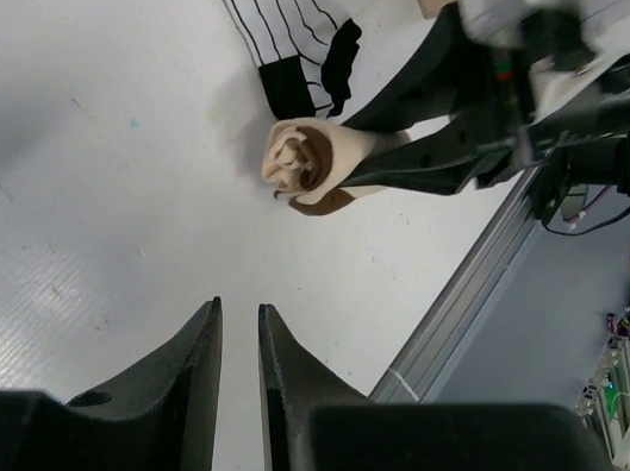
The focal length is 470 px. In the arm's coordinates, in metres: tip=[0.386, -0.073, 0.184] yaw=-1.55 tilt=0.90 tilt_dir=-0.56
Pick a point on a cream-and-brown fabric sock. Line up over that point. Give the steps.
Cream-and-brown fabric sock: pixel (311, 152)
Going straight down, the gripper lands at: (92, 244)
Error right in the picture ~ 0.104 m
Error up in the picture ~ 0.057 m
Picture right, in the arm's axes = (cos(yaw), sin(yaw)) = (cos(-1.55), sin(-1.55)) = (0.021, -1.000)
Picture up, in the arm's axes = (-sin(yaw), cos(yaw)) = (1.000, 0.021)
Move = error right * picture right + error up * picture up = 0.104 * (0.021, -1.000) + 0.057 * (1.000, 0.021) = (0.059, -0.103) m
Goal = tip + move = (0.386, -0.073) + (0.059, -0.103) = (0.445, -0.176) m
Distance to move = sqrt(0.059**2 + (-0.103)**2) = 0.119 m
Lined up before the move (within 0.02 m)? 0.119 >= 0.02, so no
